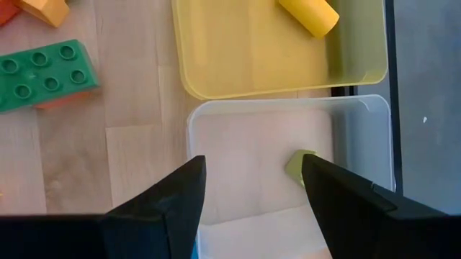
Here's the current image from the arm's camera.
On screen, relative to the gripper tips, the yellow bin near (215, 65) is higher.
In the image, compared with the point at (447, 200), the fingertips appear higher.
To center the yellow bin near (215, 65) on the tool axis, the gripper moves 2.5 centimetres left and 3.4 centimetres up.
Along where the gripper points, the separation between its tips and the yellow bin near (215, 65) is 14.1 centimetres.
